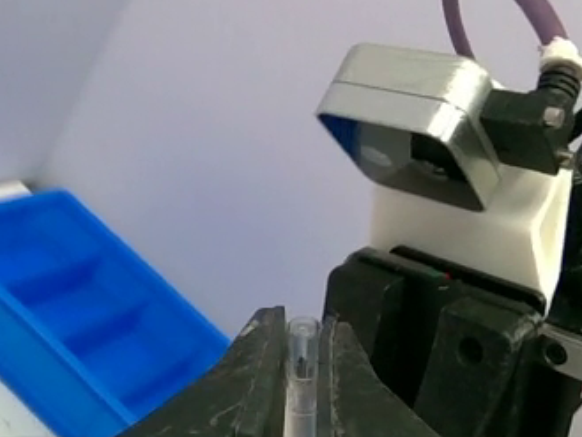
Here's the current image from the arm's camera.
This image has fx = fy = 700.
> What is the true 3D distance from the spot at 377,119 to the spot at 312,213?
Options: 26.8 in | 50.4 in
26.8 in
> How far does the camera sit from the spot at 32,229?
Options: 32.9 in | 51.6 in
32.9 in
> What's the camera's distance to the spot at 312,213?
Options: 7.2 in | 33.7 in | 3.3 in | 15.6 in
33.7 in
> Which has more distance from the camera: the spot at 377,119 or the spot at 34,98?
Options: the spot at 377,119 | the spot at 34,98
the spot at 34,98
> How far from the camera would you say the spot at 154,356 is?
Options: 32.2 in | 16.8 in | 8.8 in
32.2 in
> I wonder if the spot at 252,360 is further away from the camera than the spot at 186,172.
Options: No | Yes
No
